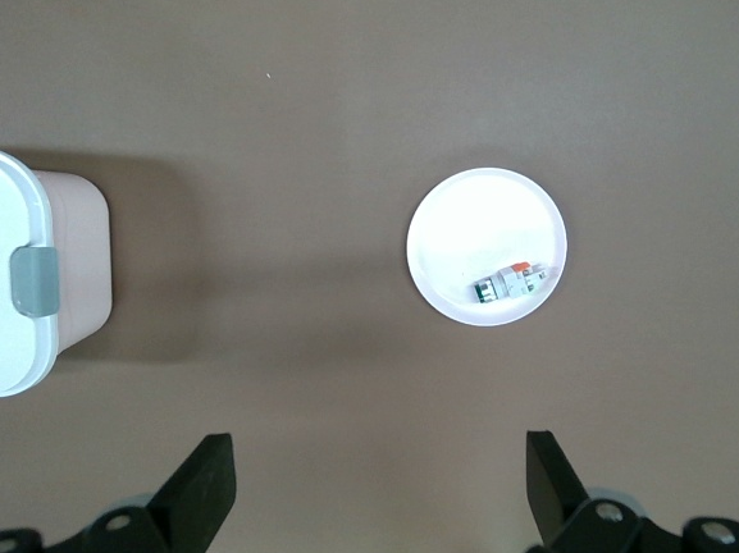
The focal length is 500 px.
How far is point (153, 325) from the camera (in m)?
0.62
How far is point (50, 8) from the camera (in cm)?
56.5
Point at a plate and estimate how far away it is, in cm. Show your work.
Pixel: (488, 219)
Edges: (415, 283), (558, 211)
Span in the image = √((558 - 415)² + (283 - 211)²) = 160 px
True span ≈ 18.7 cm
Distance from the camera = focal length × true span / span in the image = 500 × 18.7 / 160 = 58.4 cm
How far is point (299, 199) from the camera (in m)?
0.59
